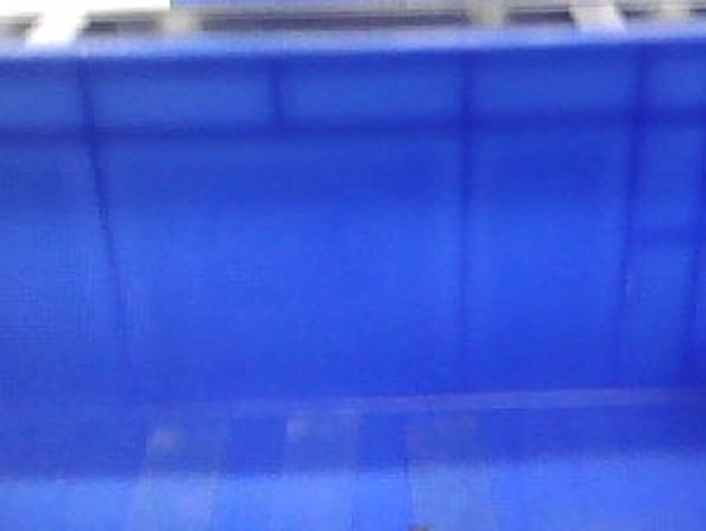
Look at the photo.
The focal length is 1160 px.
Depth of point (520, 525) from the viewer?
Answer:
Close to 42.3 centimetres.
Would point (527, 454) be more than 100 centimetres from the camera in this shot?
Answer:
No
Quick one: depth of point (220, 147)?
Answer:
43.9 centimetres, roughly.
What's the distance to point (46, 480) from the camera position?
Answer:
Close to 45.5 centimetres.
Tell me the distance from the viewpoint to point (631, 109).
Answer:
43.5 centimetres from the camera.
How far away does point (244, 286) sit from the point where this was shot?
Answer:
Maybe 46.4 centimetres.
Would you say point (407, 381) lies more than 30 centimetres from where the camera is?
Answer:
Yes
